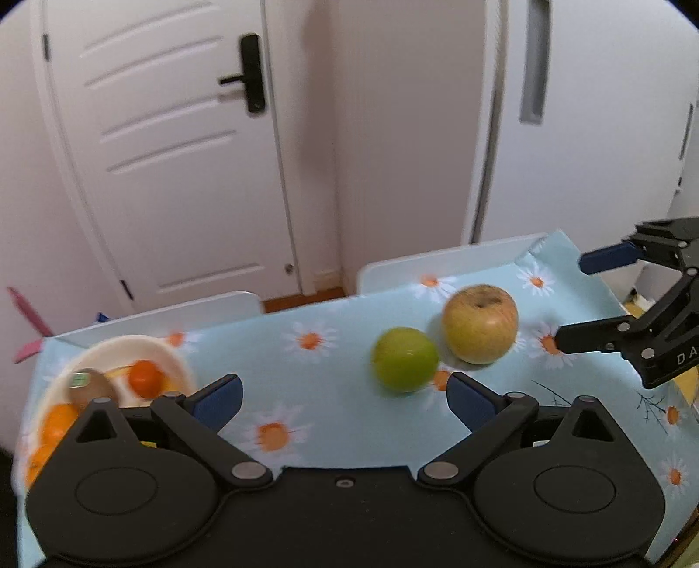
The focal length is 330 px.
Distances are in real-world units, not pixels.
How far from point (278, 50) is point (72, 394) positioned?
105.0cm

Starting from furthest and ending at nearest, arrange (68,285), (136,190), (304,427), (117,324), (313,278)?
(313,278), (136,190), (68,285), (117,324), (304,427)

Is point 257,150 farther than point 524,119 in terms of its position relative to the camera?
Yes

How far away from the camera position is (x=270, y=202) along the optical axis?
1156 mm

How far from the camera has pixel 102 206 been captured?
931 millimetres

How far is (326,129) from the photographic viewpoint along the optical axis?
1.022 m

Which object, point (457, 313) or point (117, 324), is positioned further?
point (117, 324)

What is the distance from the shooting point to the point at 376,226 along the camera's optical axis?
33.00 inches

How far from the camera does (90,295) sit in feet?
3.192

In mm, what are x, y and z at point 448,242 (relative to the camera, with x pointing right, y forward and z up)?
(162, 491, 94)

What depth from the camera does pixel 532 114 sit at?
0.332 metres

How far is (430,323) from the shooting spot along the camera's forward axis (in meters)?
0.327

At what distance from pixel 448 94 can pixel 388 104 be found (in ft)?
0.744

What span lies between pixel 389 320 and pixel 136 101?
1076mm

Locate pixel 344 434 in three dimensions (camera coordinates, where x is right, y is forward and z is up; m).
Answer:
(-0.001, 0.245, -0.105)

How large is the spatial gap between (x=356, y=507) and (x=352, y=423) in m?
0.212

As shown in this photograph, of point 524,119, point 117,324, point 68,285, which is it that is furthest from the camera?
point 68,285

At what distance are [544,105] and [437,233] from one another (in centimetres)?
27.8

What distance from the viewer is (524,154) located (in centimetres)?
37.3

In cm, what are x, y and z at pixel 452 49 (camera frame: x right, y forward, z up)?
(14.0, 31.4, 33.0)

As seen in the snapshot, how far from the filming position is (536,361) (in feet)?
0.928

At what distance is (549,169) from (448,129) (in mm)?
172
